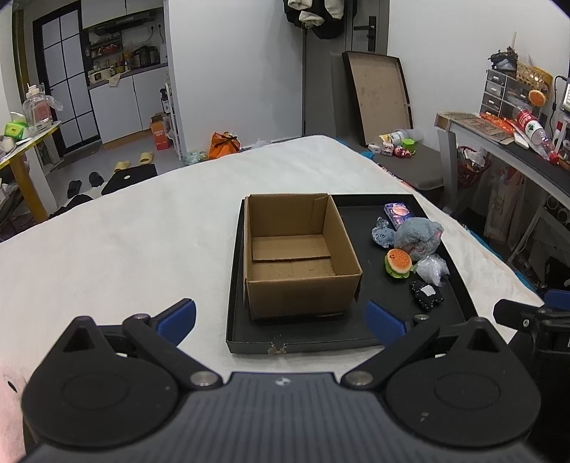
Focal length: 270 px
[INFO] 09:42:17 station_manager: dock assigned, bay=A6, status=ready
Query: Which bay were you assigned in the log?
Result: You'll find it listed as bay A6.
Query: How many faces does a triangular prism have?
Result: A triangular prism has five faces.
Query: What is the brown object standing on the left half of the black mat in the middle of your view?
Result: It's an open cardboard box.
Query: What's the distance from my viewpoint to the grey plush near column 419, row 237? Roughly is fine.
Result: ~42 centimetres.
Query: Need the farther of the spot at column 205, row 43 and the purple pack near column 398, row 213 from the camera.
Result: The spot at column 205, row 43.
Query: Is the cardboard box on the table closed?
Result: No, the top of the box is open.
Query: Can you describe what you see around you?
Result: I see a large white-covered table with an open cardboard box and several small, soft-looking items on a black mat. Black robot parts are in the foreground, and a cluttered desk is on the right. Behind the table are white walls and an opening on the left that leads to an area with cabinets and a shelf.
